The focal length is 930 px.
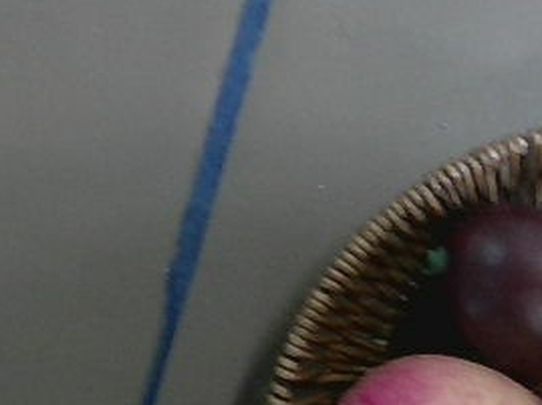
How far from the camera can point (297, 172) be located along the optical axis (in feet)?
1.159

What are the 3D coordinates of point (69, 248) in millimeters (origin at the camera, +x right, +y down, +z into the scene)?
(-76, 18, 350)

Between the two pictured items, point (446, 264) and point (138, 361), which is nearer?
point (446, 264)

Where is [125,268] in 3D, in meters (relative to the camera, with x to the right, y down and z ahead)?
(-0.055, 0.025, 0.352)

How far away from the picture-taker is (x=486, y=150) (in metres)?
0.312

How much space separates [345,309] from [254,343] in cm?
4.9

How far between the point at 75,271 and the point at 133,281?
0.88 inches

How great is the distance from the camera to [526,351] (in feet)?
0.987

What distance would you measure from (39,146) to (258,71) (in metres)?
0.088

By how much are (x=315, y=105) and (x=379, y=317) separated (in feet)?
0.263

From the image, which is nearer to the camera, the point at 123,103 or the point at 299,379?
the point at 299,379

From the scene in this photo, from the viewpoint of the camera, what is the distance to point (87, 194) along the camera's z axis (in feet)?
1.142

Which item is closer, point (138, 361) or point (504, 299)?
point (504, 299)

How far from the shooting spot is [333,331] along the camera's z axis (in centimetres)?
32.5

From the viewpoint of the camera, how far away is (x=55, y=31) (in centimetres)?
34.2

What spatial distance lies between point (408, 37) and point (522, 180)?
0.230 feet

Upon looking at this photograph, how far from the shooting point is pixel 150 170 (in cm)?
34.9

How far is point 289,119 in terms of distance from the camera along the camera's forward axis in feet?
1.152

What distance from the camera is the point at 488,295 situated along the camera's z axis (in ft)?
0.995

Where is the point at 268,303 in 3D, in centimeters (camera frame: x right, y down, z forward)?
(-0.1, 3.7, 35.7)

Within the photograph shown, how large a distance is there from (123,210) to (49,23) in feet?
0.250
